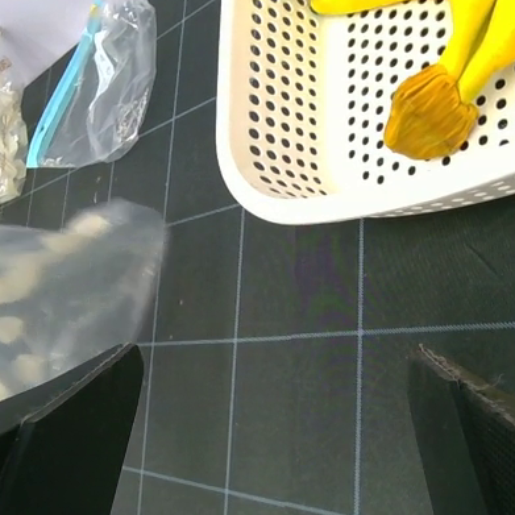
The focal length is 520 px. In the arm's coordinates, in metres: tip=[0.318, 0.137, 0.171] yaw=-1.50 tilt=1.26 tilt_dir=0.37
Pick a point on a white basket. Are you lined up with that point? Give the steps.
White basket: pixel (307, 79)
Spot straight below the gripper: (481, 394)
Gap right in the picture ≈ -0.083 m
Gap up in the picture ≈ 0.210 m
Picture right, in the arm's axes = (cos(yaw), sin(yaw)) = (cos(-1.50), sin(-1.50)) = (0.071, -0.997)
Picture up, in the arm's axes = (-sin(yaw), cos(yaw)) = (0.997, 0.071)
Move = gap right × picture right + gap up × picture up = -0.083 × (0.071, -0.997) + 0.210 × (0.997, 0.071) = (0.203, 0.098) m
Goal = tip + move = (0.318, 0.137) + (0.203, 0.098) = (0.521, 0.235) m
Distance to move = √(0.203² + 0.098²) = 0.225 m
Lined up (within 0.02 m)? 0.225 ≥ 0.02, so no
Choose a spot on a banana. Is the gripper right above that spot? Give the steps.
Banana: pixel (345, 0)
Spot straight below the gripper: (481, 394)
Gap right in the picture ≈ -0.047 m
Gap up in the picture ≈ 0.250 m
Picture right, in the arm's axes = (cos(yaw), sin(yaw)) = (cos(-1.50), sin(-1.50)) = (0.071, -0.997)
Picture up, in the arm's axes = (-sin(yaw), cos(yaw)) = (0.997, 0.071)
Move = gap right × picture right + gap up × picture up = -0.047 × (0.071, -0.997) + 0.250 × (0.997, 0.071) = (0.246, 0.065) m
Goal = tip + move = (0.318, 0.137) + (0.246, 0.065) = (0.564, 0.202) m
Distance to move = √(0.246² + 0.065²) = 0.254 m
Lined up (within 0.02 m)? 0.254 ≥ 0.02, so no
